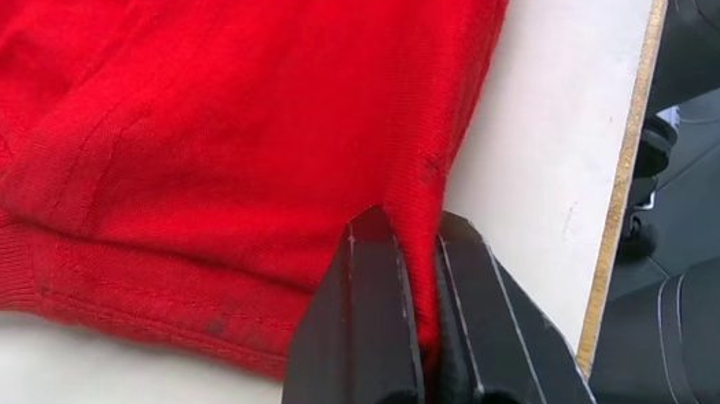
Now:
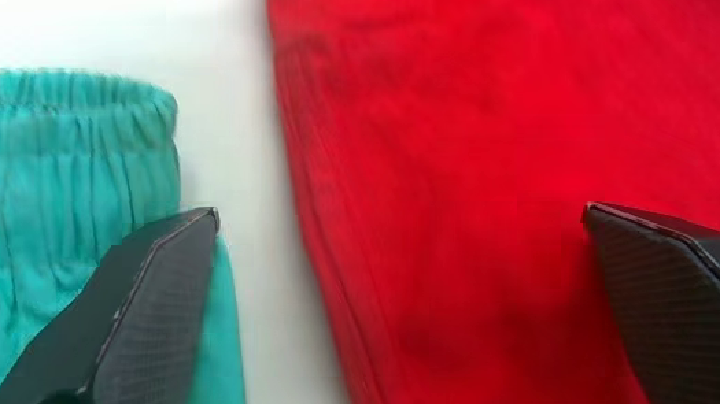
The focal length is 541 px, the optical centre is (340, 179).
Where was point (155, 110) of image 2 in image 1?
out of view
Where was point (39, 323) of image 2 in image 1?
out of view
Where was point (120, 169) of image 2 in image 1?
out of view
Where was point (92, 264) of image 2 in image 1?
out of view
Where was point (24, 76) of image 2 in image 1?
out of view
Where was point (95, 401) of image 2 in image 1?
on the gripper
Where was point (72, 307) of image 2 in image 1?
on the gripper
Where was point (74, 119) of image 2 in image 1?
out of view
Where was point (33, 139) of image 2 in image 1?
out of view
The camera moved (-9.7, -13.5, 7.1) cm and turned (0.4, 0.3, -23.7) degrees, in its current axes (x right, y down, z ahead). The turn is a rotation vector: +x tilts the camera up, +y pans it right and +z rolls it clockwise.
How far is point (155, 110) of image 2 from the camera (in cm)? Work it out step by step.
In image 1: out of view, so can't triangulate
Depth ≈ 9.7 cm
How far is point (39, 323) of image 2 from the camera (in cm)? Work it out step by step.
In image 1: out of view, so can't triangulate
Depth ≈ 8.5 cm
